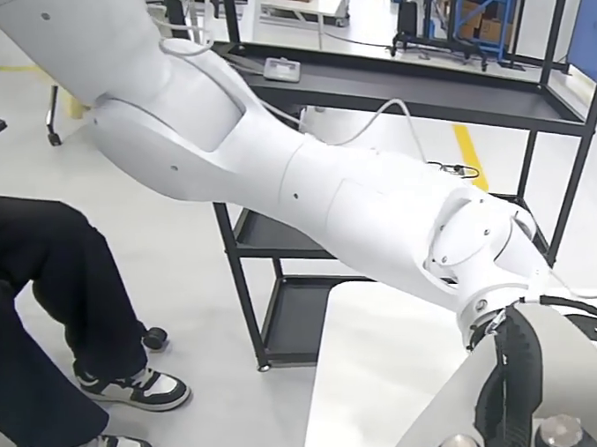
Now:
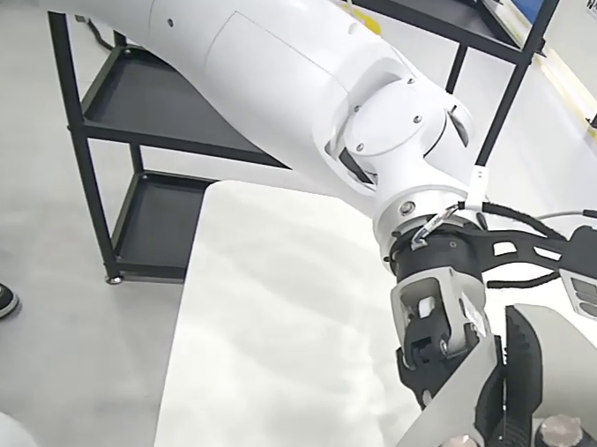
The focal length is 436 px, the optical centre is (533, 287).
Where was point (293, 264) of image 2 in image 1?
[398, 345]
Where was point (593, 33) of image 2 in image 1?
out of view
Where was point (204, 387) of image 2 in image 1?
out of view
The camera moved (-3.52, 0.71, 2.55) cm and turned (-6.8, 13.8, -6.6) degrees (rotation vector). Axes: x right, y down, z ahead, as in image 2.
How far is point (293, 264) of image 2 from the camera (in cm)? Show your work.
Same point in image 1: (398, 345)
Lens distortion: too large to triangulate
Estimated depth ≈ 42.9 cm
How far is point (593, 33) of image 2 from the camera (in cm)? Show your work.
Same point in image 1: out of view, so can't triangulate
Estimated depth ≈ 202.8 cm
